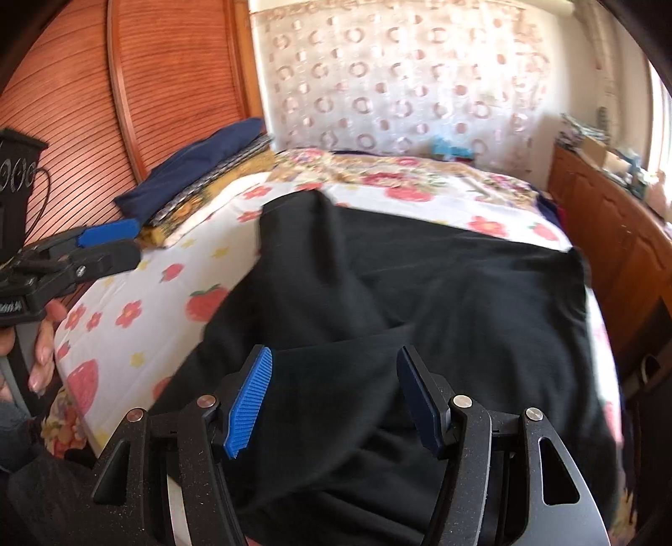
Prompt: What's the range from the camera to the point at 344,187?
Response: 0.359 meters

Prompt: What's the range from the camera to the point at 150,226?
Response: 0.264 meters

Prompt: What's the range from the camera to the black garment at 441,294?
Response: 0.188 meters

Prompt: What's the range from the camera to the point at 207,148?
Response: 0.305 meters

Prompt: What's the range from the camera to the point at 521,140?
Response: 1.347 meters

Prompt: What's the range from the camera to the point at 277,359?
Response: 0.142 meters

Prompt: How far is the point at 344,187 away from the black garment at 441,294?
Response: 0.237 meters

